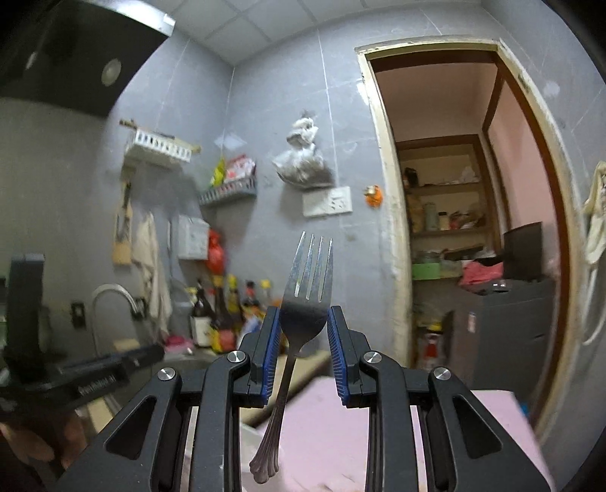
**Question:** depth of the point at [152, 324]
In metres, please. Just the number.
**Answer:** 0.700

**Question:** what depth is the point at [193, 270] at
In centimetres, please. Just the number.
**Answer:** 90.2

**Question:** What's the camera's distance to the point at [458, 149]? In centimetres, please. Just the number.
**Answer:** 158.8

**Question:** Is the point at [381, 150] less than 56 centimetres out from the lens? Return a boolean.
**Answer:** false

